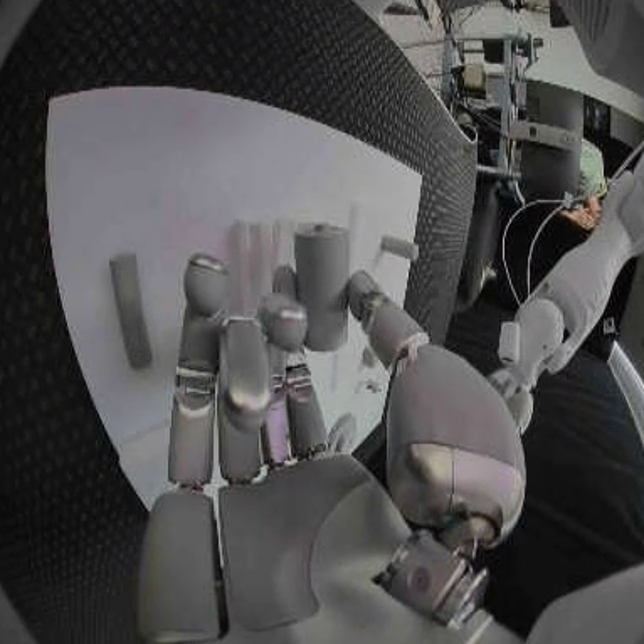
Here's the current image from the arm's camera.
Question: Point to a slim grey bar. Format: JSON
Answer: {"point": [130, 308]}

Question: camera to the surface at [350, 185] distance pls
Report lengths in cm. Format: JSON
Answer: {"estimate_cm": 19.6}

